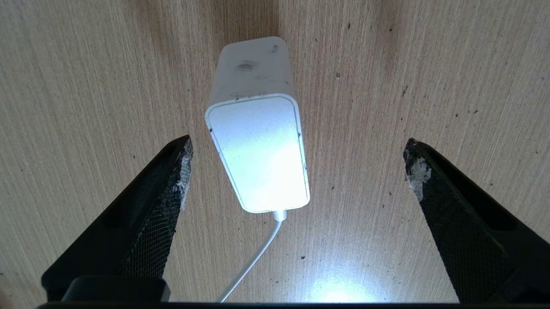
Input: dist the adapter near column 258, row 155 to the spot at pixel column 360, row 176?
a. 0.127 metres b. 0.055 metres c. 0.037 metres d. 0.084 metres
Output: d
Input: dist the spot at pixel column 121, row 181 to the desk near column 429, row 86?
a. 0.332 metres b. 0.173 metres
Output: b
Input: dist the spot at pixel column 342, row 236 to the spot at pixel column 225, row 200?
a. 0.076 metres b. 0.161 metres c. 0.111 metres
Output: a
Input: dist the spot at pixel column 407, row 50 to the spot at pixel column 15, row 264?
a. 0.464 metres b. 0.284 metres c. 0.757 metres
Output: b
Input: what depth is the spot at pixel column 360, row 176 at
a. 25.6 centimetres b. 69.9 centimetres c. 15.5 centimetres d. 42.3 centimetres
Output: c
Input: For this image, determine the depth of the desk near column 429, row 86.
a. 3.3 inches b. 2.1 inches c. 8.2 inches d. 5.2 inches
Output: d
